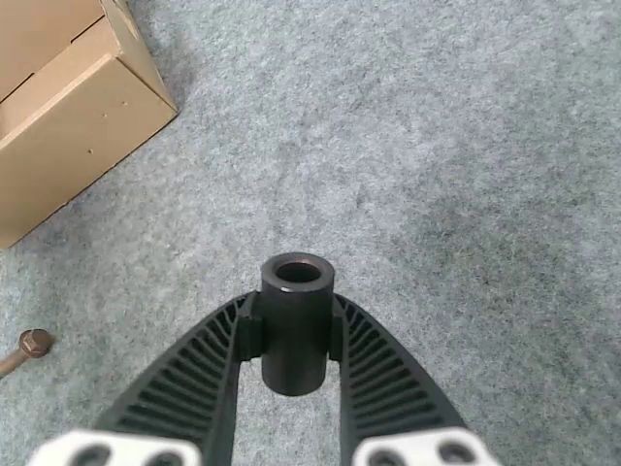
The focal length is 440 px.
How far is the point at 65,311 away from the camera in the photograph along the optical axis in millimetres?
308

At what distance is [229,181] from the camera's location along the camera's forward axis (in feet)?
0.970

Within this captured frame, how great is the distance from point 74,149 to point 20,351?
143mm

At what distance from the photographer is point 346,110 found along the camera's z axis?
0.281m

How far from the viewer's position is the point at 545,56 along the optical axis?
0.800 ft

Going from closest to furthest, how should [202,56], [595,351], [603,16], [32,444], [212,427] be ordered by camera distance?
1. [212,427]
2. [595,351]
3. [603,16]
4. [32,444]
5. [202,56]

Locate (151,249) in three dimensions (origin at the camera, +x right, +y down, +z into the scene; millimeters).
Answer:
(-114, 11, 299)

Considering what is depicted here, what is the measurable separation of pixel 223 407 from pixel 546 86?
23.5 centimetres

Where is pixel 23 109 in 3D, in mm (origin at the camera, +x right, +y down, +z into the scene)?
(-283, -119, 419)

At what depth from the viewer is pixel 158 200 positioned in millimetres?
313

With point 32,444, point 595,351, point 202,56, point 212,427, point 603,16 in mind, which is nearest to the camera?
point 212,427

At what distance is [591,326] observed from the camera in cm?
19.2

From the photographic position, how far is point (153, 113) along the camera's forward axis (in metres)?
0.322

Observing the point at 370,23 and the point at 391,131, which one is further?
the point at 370,23

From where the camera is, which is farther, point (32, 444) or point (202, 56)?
point (202, 56)

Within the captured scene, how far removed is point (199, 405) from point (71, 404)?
0.244m

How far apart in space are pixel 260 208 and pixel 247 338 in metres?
0.169

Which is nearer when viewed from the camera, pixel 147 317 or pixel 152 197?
pixel 147 317

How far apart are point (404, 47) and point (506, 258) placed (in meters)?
0.153

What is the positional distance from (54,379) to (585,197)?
0.332 m

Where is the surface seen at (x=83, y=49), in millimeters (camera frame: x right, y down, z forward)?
(-224, -174, 417)

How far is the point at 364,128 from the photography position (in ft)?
0.889

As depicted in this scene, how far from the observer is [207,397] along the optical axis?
0.089 meters
